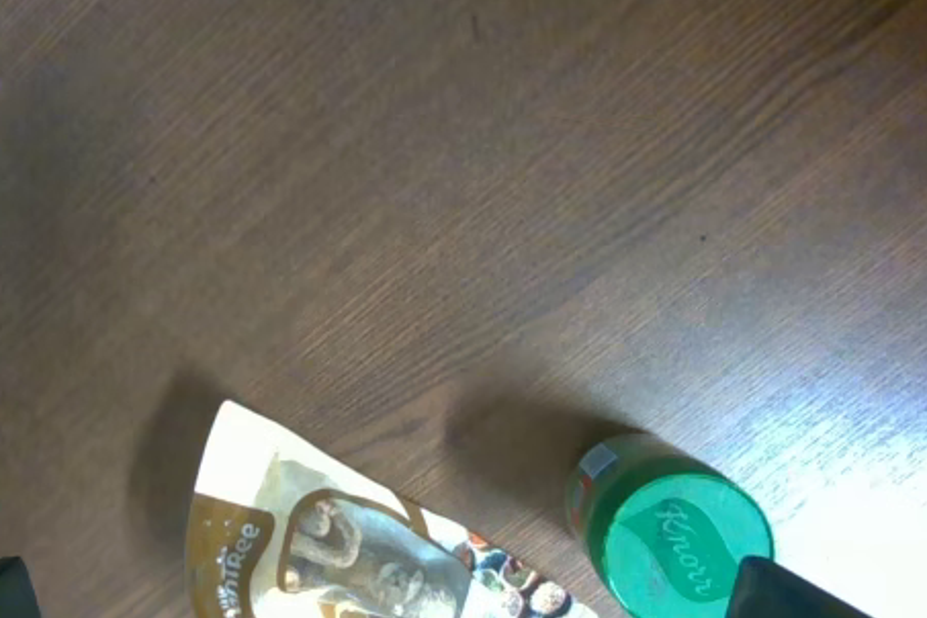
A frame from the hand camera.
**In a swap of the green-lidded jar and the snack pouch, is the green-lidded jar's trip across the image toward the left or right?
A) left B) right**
A

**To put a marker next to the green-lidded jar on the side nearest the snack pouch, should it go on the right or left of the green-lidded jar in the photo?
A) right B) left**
B

